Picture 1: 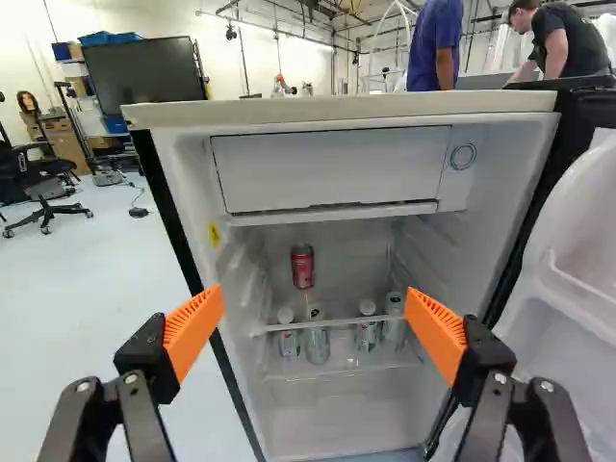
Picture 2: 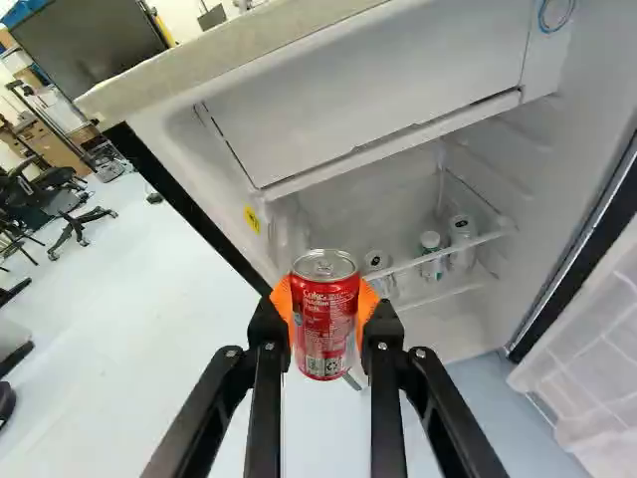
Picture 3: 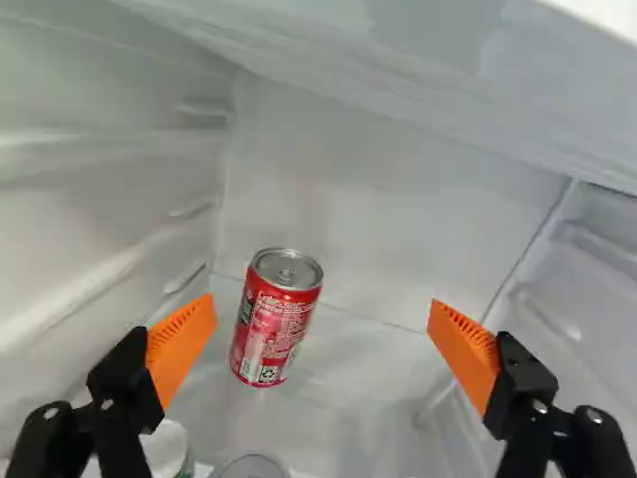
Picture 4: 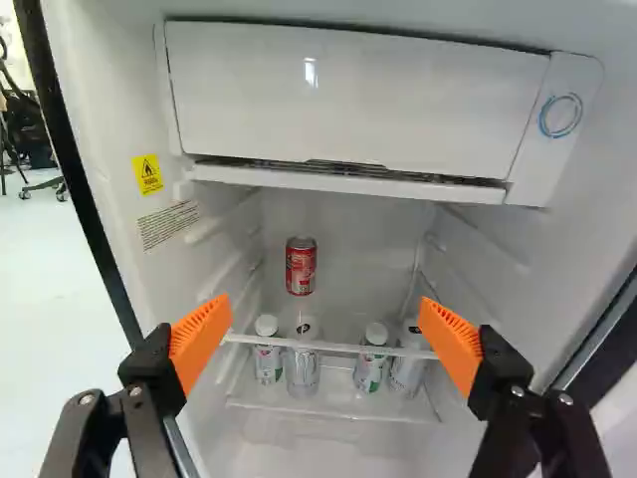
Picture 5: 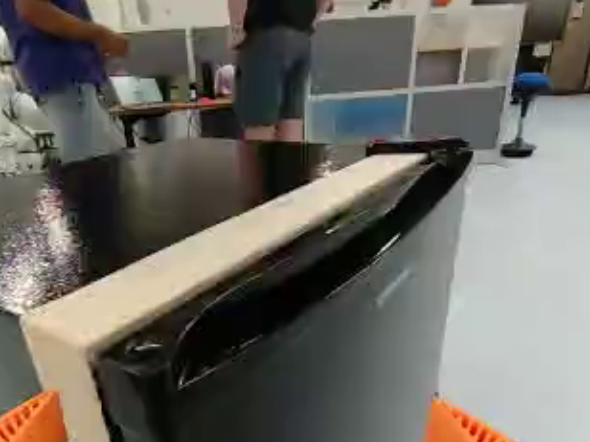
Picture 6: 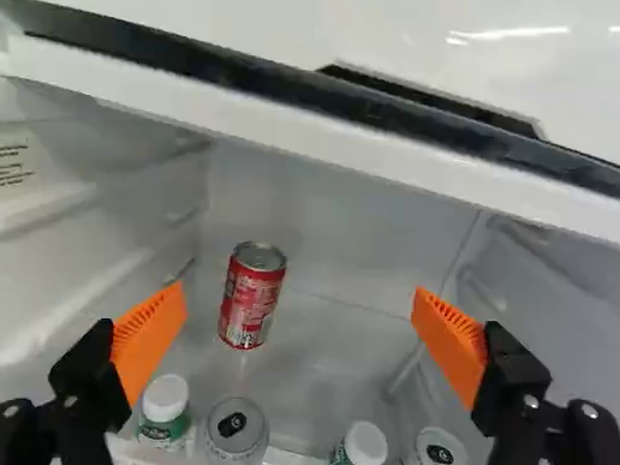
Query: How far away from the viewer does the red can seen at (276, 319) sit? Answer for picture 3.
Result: About 18.9 cm.
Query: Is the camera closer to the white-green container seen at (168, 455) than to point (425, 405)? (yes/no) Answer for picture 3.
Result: Yes
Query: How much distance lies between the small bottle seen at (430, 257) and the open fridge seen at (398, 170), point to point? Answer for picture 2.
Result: I get 27.0 cm.
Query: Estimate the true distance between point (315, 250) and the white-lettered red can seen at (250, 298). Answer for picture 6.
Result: 16.8 cm or so.
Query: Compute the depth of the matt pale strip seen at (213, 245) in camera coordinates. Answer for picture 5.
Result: I'd say 27.3 cm.
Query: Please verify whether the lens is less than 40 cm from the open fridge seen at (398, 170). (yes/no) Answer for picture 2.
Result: No
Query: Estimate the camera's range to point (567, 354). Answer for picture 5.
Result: Around 155.1 cm.
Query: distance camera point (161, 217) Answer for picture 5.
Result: Around 32.9 cm.
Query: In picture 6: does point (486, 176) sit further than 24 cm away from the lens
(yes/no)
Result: No
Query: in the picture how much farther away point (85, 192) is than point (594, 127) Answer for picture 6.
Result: Looks like 8.9 cm.
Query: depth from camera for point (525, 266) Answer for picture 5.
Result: Somewhere near 226.9 cm.
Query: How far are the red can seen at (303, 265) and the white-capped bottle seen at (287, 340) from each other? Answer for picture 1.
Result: approx 19.2 cm
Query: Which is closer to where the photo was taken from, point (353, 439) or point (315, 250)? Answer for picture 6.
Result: Point (353, 439) is closer to the camera.
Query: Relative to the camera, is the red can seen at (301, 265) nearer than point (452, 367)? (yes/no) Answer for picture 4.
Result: No
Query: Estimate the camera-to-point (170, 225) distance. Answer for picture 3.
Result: Around 23.7 cm.
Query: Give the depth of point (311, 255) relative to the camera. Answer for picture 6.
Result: Depth: 42.8 cm.
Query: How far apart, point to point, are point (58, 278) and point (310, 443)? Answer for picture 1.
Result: roughly 174.6 cm
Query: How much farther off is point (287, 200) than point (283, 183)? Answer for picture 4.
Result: Roughly 28.6 cm farther from the camera.
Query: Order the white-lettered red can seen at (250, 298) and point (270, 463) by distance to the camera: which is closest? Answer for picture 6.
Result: the white-lettered red can seen at (250, 298)
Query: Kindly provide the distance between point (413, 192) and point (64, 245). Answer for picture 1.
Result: roughly 250.6 cm
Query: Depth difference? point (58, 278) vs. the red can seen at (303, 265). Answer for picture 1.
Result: Estimated 80.5 cm.
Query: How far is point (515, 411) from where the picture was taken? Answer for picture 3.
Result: It's about 10.1 cm away.
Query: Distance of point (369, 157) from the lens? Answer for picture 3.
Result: Estimated at 29.6 cm.
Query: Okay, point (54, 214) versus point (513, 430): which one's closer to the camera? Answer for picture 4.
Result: Looks like point (513, 430).
